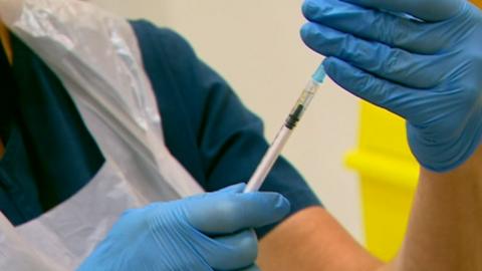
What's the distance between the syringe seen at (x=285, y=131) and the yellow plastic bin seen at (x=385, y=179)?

About 0.329 metres.

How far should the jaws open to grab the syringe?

That'd be about 0.007 metres.

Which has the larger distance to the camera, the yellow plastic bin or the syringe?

It would be the yellow plastic bin.

